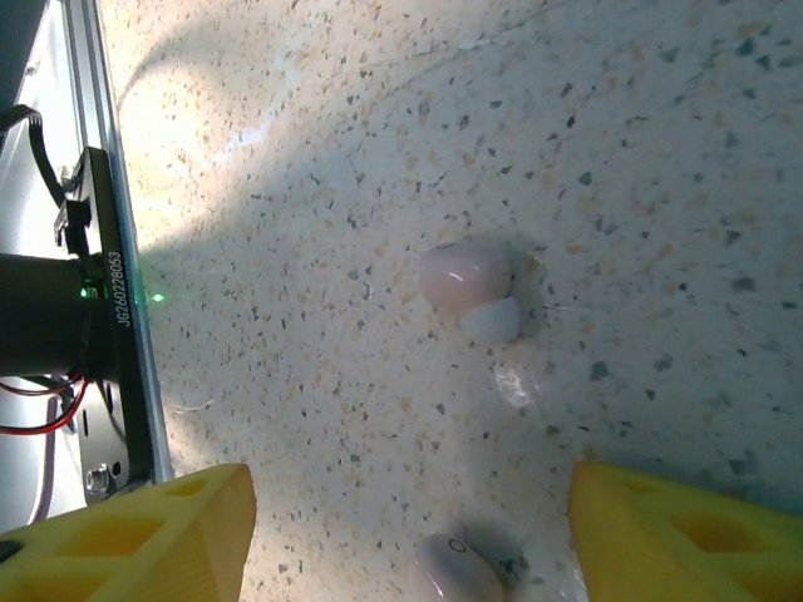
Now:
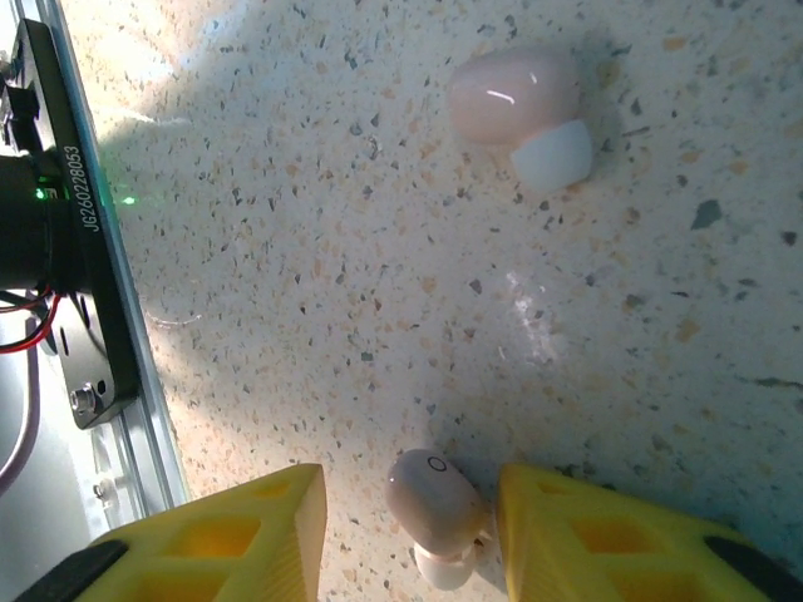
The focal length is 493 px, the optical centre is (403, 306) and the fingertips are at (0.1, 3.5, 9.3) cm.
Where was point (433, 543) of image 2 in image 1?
out of view
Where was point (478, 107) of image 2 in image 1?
[441, 282]
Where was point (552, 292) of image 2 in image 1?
[495, 419]
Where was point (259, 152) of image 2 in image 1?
[276, 280]
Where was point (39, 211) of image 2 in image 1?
[81, 307]
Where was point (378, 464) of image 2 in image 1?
[360, 553]
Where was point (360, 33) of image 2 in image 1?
[360, 203]
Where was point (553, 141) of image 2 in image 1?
[492, 311]
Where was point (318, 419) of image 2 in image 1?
[311, 510]
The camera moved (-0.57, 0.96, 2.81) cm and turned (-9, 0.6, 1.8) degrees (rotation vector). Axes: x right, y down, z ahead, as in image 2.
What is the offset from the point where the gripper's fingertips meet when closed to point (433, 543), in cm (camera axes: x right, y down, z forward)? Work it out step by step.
Match in image 1: out of view, so can't triangulate
Depth by eye: about 9.3 cm
Right of the camera = (x - centre x) * depth / focal length = (433 - 403) * 9.3 / 493 = 0.6 cm
Down from the camera = (y - centre y) * depth / focal length = (543 - 306) * 9.3 / 493 = 4.5 cm
From the fingertips = (right, down, depth) - fingertips = (0.6, 4.5, 9.3) - (0.1, 3.5, 9.3) = (0.5, 1.0, 0.0) cm
Between the fingers? yes
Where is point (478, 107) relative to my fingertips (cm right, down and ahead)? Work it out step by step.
Match in image 1: (441, 282)
Lens distortion: small
Without the rotation = (441, 282) rotated by (9, -0.6, -1.8) degrees = (435, 202)
Shift in y = 202 - 107 = 95 px
Pixels from centre = 202 - 306 = -104 px
Depth = (focal length * move down - pixels from centre * move ahead) / shift = (493 * 0.96 - (-104) * 2.81) / 95 = (473.28 - (-292.24)) / 95 = 765.52 / 95 = 8.1 cm
Right of the camera = (x - centre x) * depth / focal length = (478 - 403) * 8.1 / 493 = 1.2 cm
Down from the camera = (y - centre y) * depth / focal length = (107 - 306) * 8.1 / 493 = -3.3 cm
From the fingertips = (right, down, depth) - fingertips = (1.2, -3.3, 8.1) - (0.1, 3.5, 9.3) = (1.1, -6.8, -1.2) cm
Between the fingers? no
